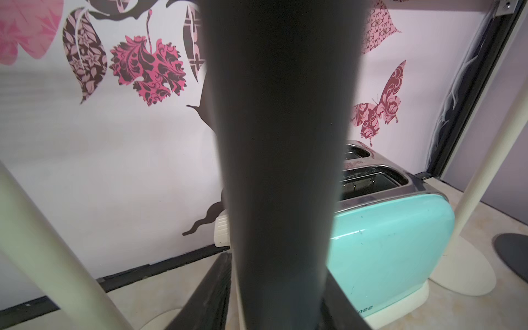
* **the mint-green toaster at 395,217 side relative to gripper (left/right):** right
* **forward reach from the fingertips to the mint-green toaster at 395,217 (mm):** 67
